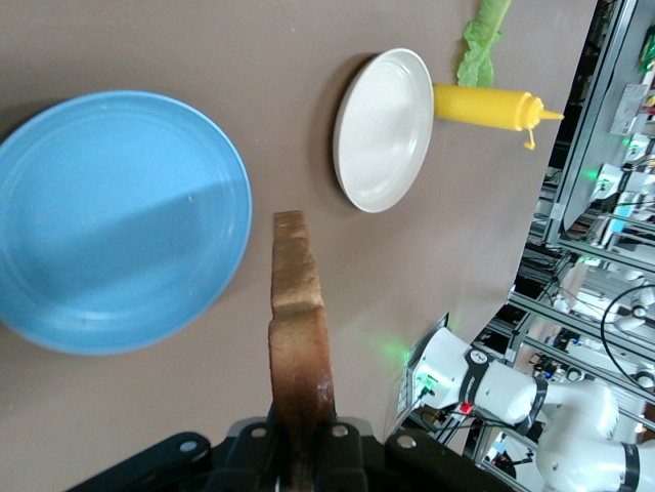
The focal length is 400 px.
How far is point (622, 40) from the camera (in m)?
1.676
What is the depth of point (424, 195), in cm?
69.2
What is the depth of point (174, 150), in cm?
30.9
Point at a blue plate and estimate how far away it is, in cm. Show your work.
Pixel: (126, 204)
Endpoints: (125, 91), (125, 351)
Size in pixels = 351 - 91 = 260 px
Real size ≈ 19.5 cm
Distance from the camera = focal length * real size / size in pixels = 400 * 19.5 / 260 = 30.0 cm
